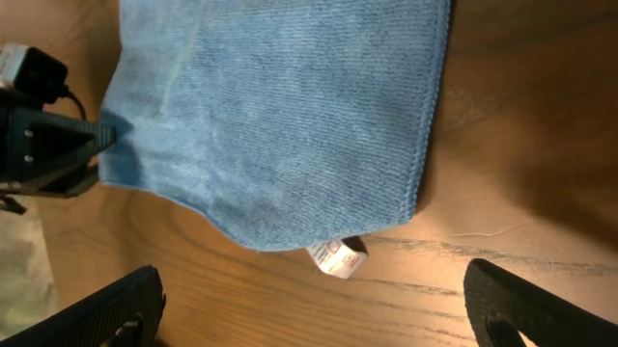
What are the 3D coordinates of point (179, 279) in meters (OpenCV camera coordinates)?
(-0.123, 0.103, 0.301)

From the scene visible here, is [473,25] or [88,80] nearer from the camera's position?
[473,25]

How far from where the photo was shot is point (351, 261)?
0.159m

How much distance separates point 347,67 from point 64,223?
66.6cm

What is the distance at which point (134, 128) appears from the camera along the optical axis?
10.28 inches

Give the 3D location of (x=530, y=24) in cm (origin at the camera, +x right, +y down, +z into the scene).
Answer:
(7.4, -4.9, 10.2)

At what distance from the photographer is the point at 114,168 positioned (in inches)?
10.95

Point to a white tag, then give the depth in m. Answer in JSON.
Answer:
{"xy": [335, 257], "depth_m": 0.159}

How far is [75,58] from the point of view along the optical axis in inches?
15.69

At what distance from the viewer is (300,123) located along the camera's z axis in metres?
0.166

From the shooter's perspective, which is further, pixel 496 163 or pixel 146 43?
pixel 146 43

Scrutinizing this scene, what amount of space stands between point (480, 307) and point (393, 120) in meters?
0.080

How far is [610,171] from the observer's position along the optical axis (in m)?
0.095

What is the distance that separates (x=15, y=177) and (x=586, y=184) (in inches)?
13.39

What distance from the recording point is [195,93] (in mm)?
212

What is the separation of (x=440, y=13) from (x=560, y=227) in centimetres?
8.7

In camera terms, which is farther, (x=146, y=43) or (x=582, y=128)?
(x=146, y=43)

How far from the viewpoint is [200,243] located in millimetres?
264
